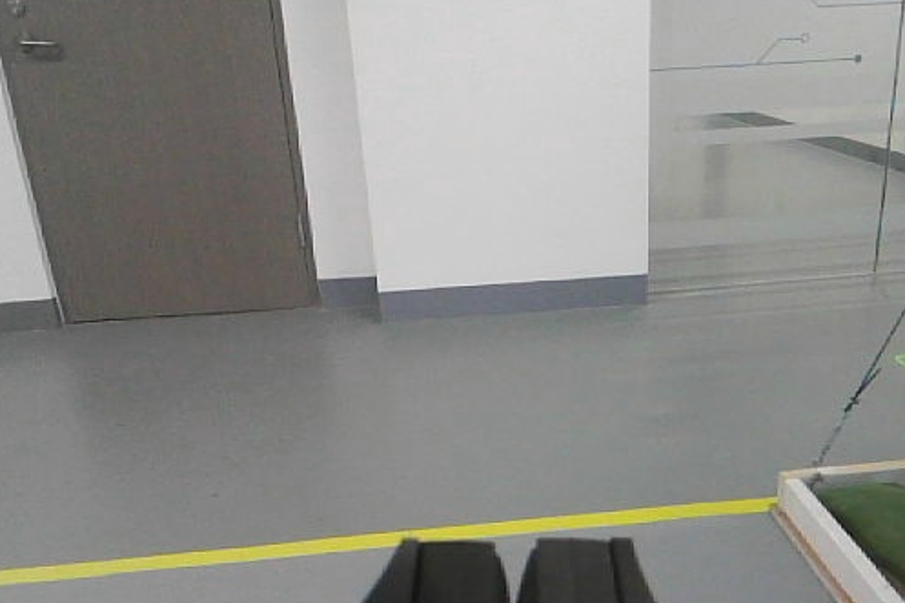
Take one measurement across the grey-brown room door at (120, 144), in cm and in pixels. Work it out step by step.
True size ≈ 89.5 cm
Edges: (24, 157), (293, 121)
Size in the image = √((293 − 24)² + (157 − 121)²) = 271 px
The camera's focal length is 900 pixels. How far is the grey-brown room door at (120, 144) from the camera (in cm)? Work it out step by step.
Depth = focal length × true size / size in the image = 900 × 89.5 / 271 = 297.2 cm
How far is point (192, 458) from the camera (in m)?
2.217
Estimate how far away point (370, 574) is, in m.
1.686
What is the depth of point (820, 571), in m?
1.650
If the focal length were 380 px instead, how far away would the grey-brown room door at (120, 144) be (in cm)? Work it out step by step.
Depth = focal length × true size / size in the image = 380 × 89.5 / 271 = 125.5 cm
